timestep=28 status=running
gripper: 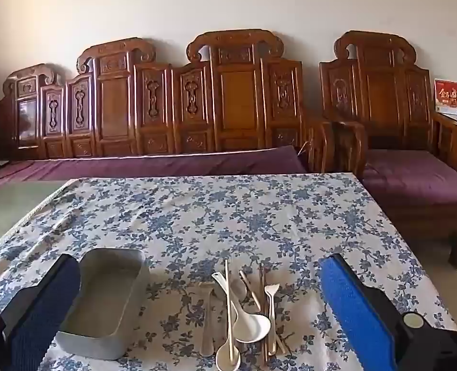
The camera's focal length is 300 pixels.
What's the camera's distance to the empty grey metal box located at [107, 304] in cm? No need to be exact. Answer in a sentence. From the lens, the empty grey metal box located at [107, 304] is about 44 centimetres away.
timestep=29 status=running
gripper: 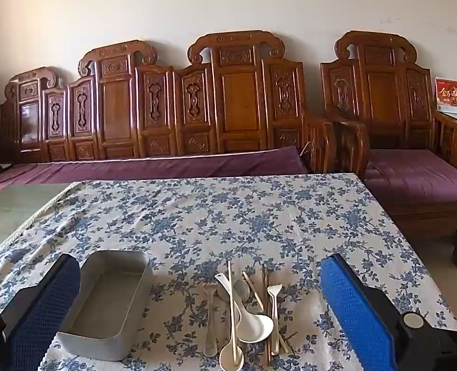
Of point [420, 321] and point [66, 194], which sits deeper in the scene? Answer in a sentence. Measured from the camera, the farther of point [420, 321] and point [66, 194] is point [66, 194].
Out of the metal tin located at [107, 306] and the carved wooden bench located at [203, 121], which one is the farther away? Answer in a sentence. Of the pair the metal tin located at [107, 306] and the carved wooden bench located at [203, 121], the one farther out is the carved wooden bench.
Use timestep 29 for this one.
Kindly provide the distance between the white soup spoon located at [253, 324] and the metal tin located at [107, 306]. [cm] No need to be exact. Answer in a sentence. The 3D distance between the white soup spoon located at [253, 324] and the metal tin located at [107, 306] comes to 25 centimetres.
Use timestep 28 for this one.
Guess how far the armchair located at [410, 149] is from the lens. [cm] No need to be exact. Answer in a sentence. The estimated depth of the armchair located at [410, 149] from the camera is 144 centimetres.
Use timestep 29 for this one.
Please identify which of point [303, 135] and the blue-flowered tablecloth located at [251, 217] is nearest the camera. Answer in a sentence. Between point [303, 135] and the blue-flowered tablecloth located at [251, 217], the one that comes first in depth is the blue-flowered tablecloth located at [251, 217].
